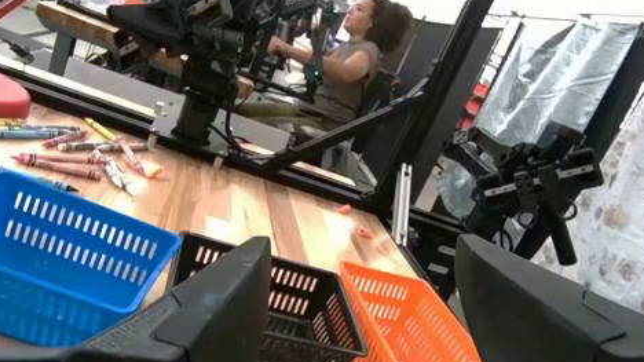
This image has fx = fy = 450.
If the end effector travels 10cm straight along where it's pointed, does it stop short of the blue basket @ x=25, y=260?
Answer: Yes.
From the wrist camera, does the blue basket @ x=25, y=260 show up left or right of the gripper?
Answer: Left.
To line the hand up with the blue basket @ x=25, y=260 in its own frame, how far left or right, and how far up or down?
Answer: Left by 25.2cm / down by 12.5cm.
